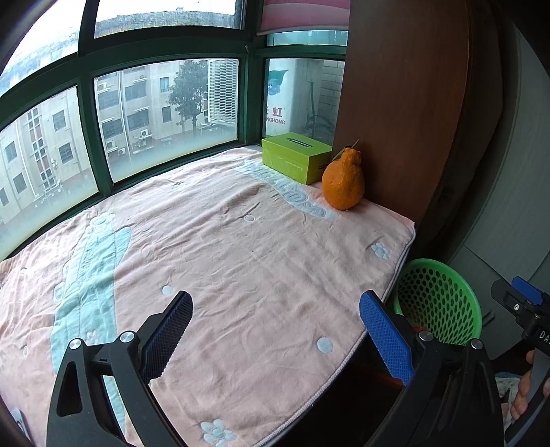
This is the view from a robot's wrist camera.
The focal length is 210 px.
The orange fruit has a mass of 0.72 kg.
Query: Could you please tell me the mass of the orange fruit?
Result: 0.72 kg
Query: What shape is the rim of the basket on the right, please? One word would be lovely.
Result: Round
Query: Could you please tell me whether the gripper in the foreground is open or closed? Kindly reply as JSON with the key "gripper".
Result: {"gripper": "open"}
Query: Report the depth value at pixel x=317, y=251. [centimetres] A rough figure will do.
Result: 38 centimeters.
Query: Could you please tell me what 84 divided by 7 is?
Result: It is 12
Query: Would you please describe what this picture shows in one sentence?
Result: A pale pink patterned cloth covers a wide surface beside large windows, with a green box and an orange fruit at its far end, a green basket to the right, and black and blue gripper fingers in the foreground.
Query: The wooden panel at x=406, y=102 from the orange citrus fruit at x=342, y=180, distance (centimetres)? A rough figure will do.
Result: Roughly 24 centimeters in a straight line.
